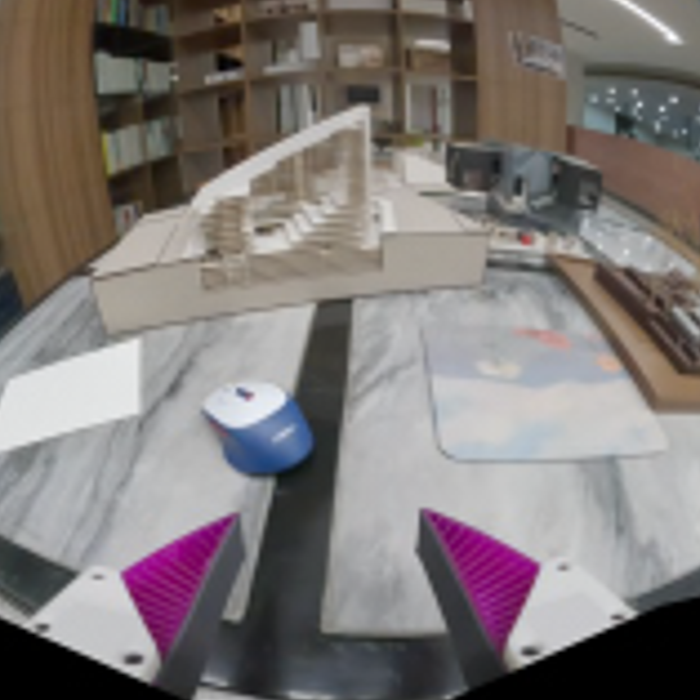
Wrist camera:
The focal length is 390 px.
From the lens, point [287, 407] is about 29.3 cm away.
The distance between the lens and point [86, 488] is 25.1 cm.
The segment joining point [296, 381] and point [528, 439] has a length of 22.4 cm.
